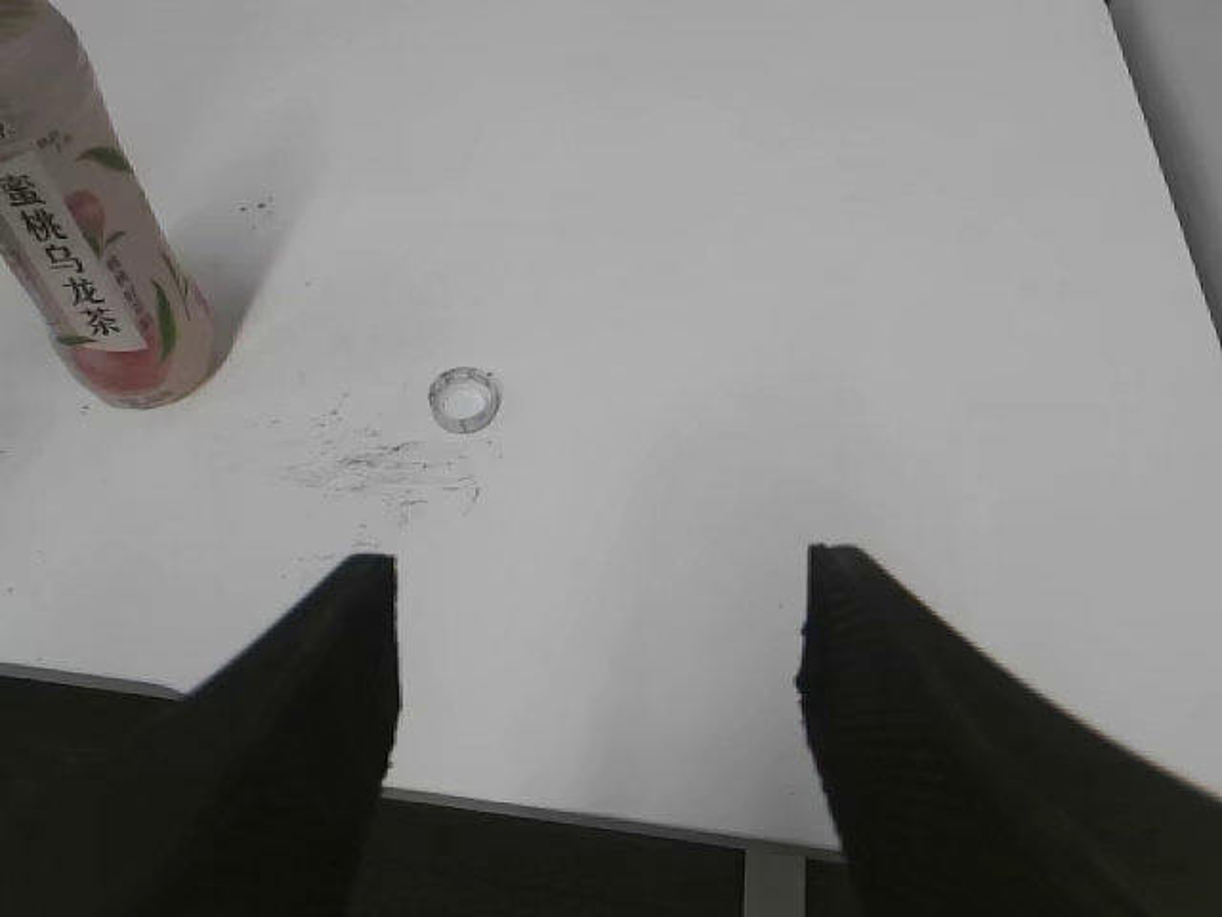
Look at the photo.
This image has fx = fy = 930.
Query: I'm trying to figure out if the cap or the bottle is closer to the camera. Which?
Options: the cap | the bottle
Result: the bottle
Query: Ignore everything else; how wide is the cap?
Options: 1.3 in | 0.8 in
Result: 1.3 in
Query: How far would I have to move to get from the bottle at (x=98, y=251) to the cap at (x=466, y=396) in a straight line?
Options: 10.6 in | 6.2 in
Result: 6.2 in
